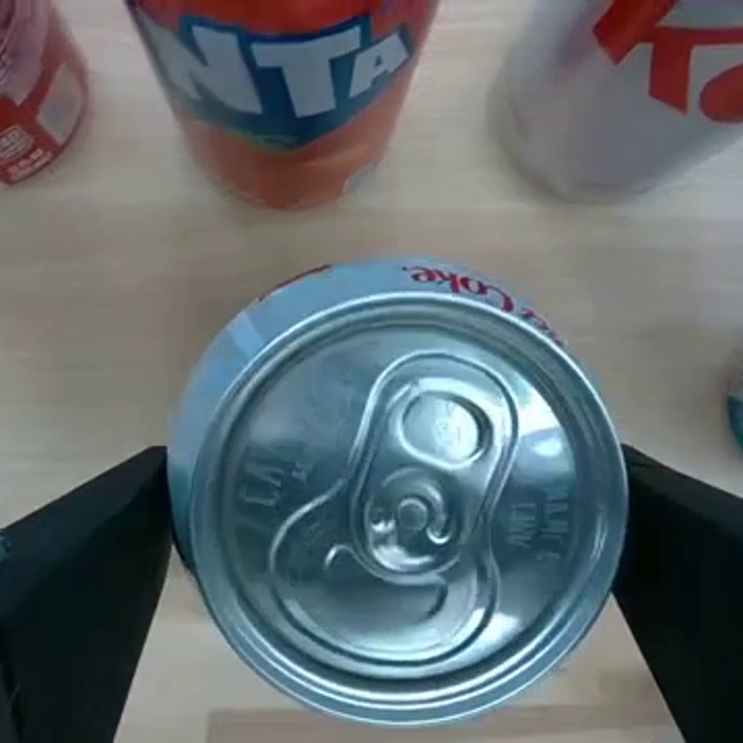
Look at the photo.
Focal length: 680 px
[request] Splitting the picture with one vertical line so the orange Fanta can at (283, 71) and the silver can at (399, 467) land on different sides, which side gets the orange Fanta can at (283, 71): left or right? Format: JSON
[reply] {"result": "left"}
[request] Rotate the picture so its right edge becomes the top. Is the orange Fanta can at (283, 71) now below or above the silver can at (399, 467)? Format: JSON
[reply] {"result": "below"}
